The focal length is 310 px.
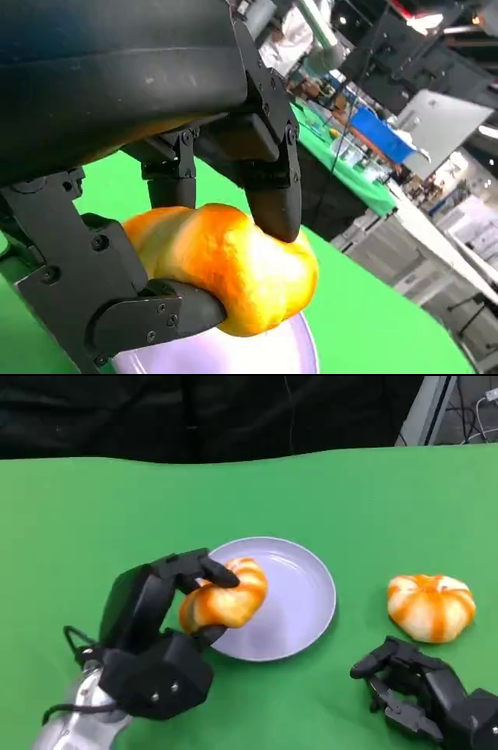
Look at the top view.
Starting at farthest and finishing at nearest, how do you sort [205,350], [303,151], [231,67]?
[303,151] → [205,350] → [231,67]

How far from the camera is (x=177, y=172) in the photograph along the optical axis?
15.5cm

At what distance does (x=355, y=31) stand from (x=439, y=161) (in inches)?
165.98

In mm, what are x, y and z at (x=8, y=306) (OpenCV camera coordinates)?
(-139, 67, 172)

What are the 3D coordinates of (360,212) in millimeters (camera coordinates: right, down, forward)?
(355, 83, 1020)

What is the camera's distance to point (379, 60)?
7.255ft

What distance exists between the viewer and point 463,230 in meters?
5.376

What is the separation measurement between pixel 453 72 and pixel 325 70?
39.64 inches

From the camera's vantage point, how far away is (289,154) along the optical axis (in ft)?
0.426

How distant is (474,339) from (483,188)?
10.101 ft

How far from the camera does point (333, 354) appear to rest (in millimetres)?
324

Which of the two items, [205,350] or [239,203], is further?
[239,203]

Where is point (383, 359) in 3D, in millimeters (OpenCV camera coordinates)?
(162, 214, 378)

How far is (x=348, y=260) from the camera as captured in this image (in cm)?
57.6

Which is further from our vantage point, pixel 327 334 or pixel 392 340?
pixel 392 340

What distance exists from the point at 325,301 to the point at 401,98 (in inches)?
84.52

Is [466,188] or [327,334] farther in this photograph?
[466,188]

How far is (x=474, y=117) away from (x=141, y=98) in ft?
4.750

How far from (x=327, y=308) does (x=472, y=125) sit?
1.156m

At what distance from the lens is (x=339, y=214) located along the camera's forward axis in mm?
1027

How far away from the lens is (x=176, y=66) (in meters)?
0.070

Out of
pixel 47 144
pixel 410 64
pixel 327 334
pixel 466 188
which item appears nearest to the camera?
pixel 47 144

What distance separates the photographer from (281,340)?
0.920ft
